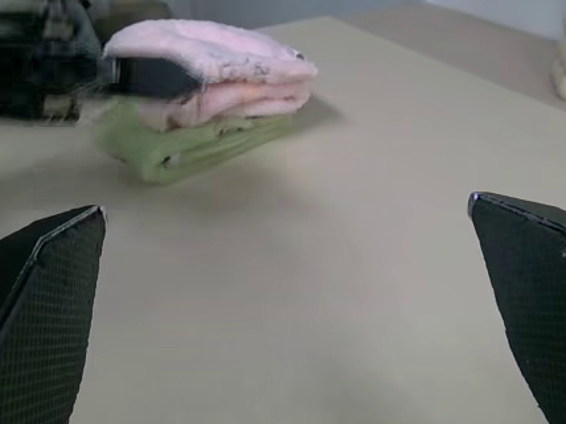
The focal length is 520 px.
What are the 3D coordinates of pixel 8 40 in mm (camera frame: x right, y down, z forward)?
(-158, -99, 281)

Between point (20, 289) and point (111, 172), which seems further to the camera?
point (111, 172)

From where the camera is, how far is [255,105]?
47.5 cm

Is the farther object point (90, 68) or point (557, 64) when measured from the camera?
point (557, 64)

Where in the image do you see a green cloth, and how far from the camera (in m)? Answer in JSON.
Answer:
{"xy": [199, 143], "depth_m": 0.445}

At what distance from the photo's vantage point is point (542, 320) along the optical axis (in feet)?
0.268

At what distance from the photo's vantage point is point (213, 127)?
17.85 inches

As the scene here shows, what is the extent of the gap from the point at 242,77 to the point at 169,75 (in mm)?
149

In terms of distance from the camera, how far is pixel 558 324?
0.256ft

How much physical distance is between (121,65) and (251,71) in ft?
0.509

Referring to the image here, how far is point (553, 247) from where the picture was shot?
0.079m

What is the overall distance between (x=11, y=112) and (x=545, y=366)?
313mm

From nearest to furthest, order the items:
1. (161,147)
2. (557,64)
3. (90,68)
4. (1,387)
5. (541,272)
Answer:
1. (1,387)
2. (541,272)
3. (90,68)
4. (161,147)
5. (557,64)

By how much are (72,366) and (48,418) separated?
0.010 metres

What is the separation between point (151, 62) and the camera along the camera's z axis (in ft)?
0.984

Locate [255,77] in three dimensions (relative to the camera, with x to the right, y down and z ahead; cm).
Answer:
(-2.3, -11.6, 44.1)

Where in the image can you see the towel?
(212, 70)

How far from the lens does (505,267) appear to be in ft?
0.301

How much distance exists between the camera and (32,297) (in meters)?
0.065
